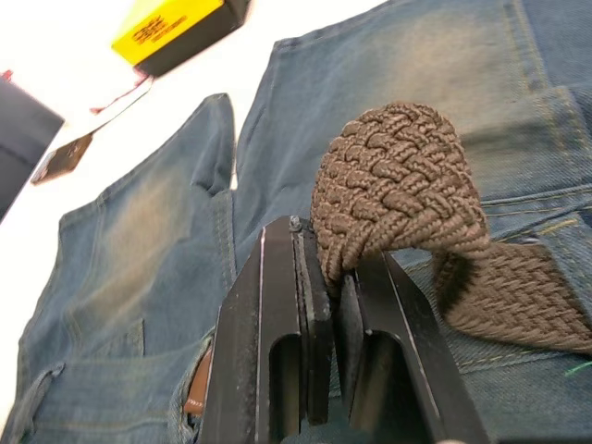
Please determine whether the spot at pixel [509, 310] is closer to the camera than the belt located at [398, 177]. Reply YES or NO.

NO

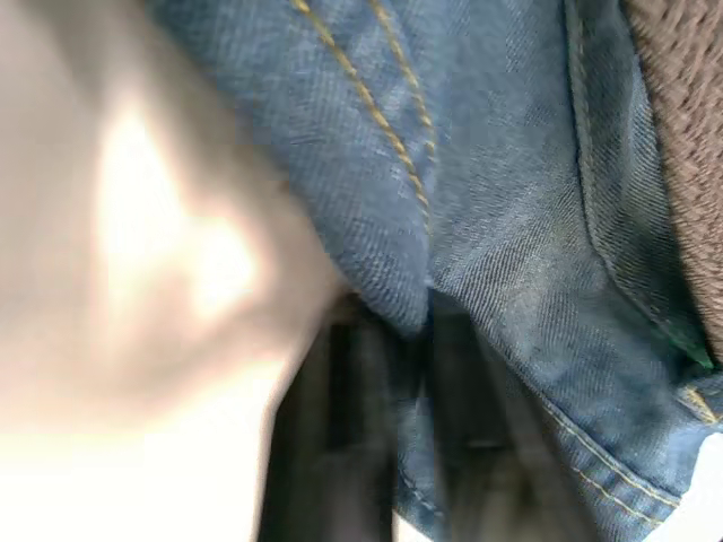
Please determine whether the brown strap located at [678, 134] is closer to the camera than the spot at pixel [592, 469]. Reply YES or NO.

YES

